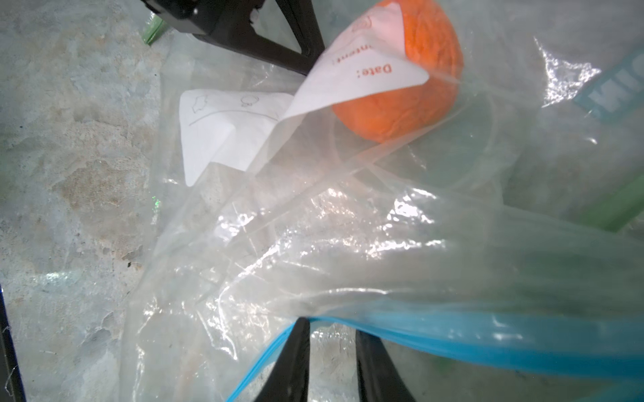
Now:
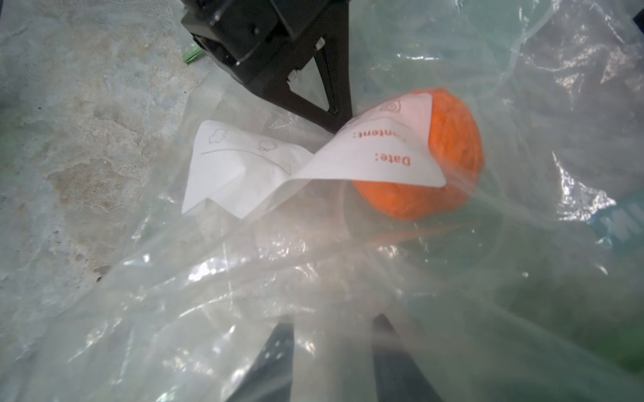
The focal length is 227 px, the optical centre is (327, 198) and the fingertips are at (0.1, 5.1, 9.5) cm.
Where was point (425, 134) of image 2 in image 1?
[400, 42]
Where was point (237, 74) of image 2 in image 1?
[198, 25]
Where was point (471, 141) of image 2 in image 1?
[447, 38]
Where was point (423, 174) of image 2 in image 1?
[405, 76]
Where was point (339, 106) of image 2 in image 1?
[311, 45]
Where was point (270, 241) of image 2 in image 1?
[275, 194]
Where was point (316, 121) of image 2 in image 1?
[291, 66]
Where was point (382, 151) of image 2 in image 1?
[362, 67]
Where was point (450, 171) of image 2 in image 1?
[431, 68]
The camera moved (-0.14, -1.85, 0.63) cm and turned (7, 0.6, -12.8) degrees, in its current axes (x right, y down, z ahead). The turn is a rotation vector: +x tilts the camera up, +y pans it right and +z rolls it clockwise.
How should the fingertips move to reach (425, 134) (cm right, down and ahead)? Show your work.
Match in image 1: (400, 42)
Lens distortion: small, but non-square pixels can throw off triangulation
Estimated depth ~ 9.7 cm
Right of the camera = (x - centre x) * depth / focal length = (425 - 327) * 9.7 / 227 = 4.2 cm
Down from the camera = (y - centre y) * depth / focal length = (134 - 198) * 9.7 / 227 = -2.7 cm
Offset = (right, down, depth) - fingertips = (4.2, -2.7, 9.7) - (0.1, 5.1, 9.5) = (4.1, -7.8, 0.2) cm
Would the fingertips close on that exact spot? no
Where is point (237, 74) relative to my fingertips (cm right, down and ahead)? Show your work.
Match in image 1: (198, 25)
Lens distortion: small
With the camera's turn undone = (198, 25) rotated by (-7, -0.6, 12.8) degrees = (241, 43)
Shift in y = 43 - 74 = -31 px
Pixels from centre = 43 - 198 = -155 px
Depth = (focal length * move down - pixels from centre * move ahead) / shift = (227 * (-1.85) - (-155) * 0.63) / (-31) = (-419.95 - (-97.65)) / (-31) = -322.3 / (-31) = 10.4 cm
Right of the camera ~ -4.2 cm
Down from the camera ~ -5.3 cm
Offset = (right, down, depth) - fingertips = (-4.2, -5.3, 10.4) - (0.1, 5.1, 9.5) = (-4.3, -10.4, 0.9) cm
Would the fingertips close on that exact spot? no
